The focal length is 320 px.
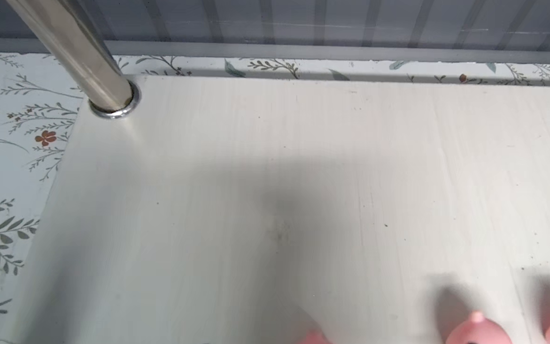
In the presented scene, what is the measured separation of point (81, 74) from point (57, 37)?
0.02m

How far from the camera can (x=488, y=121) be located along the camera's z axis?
0.21 metres

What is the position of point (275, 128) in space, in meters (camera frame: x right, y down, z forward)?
(0.003, -0.027, 0.218)

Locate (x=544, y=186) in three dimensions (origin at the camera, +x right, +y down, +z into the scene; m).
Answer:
(0.181, 0.009, 0.182)

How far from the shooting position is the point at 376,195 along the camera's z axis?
0.19 metres

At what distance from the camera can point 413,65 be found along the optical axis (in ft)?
1.06

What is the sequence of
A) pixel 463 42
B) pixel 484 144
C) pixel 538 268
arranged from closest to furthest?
pixel 538 268
pixel 484 144
pixel 463 42

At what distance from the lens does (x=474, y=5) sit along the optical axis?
30.9cm

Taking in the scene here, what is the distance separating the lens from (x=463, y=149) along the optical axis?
19.9 centimetres

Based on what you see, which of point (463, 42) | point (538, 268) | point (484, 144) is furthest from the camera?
point (463, 42)

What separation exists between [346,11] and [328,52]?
44 mm

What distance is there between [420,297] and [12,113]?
358mm

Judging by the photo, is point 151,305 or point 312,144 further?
point 312,144

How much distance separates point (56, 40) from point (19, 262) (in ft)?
0.53

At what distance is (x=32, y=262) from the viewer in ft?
0.63

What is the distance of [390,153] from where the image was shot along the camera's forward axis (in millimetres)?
203

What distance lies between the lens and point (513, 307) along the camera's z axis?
0.15 meters

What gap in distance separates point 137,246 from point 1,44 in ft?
1.00

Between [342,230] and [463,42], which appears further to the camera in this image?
[463,42]

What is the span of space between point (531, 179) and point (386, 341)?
143mm

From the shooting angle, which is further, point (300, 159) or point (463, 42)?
point (463, 42)

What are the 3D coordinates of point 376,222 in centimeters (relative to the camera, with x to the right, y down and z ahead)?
(6.2, 2.9, 18.3)

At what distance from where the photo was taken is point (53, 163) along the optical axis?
0.977ft
